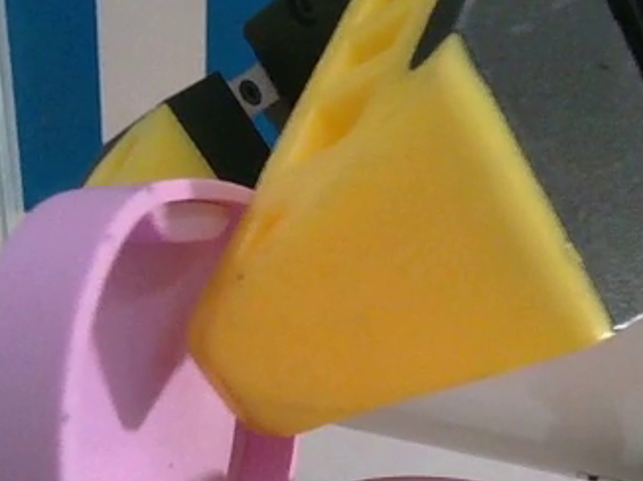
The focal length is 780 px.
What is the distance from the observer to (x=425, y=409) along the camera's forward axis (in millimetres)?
769

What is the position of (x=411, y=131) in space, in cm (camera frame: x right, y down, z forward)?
(0.8, -0.9, 6.6)

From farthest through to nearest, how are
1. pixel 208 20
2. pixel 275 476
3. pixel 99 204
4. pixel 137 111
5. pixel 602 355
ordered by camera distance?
pixel 137 111 → pixel 208 20 → pixel 602 355 → pixel 275 476 → pixel 99 204

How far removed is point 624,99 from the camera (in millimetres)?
81

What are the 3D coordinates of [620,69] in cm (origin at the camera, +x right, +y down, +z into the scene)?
(3.2, -1.8, 8.2)

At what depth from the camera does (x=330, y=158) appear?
7.3 centimetres

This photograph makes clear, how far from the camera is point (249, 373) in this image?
73 mm

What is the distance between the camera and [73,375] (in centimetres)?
5.7

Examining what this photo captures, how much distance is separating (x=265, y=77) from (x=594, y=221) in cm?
10.0

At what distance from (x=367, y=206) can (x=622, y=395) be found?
703mm

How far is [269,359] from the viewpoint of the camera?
72 millimetres

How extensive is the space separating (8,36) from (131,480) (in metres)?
0.831

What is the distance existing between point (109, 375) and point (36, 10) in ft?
2.649

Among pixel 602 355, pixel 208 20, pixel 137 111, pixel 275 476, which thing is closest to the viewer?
pixel 275 476

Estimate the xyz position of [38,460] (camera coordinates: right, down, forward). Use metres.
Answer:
(-0.020, 0.016, 0.056)

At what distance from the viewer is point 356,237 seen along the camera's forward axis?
6.8 centimetres

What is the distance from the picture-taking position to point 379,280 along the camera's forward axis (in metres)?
0.069

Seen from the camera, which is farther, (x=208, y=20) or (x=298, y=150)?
(x=208, y=20)

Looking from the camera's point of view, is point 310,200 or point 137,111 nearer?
point 310,200

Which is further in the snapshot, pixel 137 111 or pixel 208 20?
pixel 137 111

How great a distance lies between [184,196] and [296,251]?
12mm

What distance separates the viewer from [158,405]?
7.9 centimetres

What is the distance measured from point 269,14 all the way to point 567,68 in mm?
79
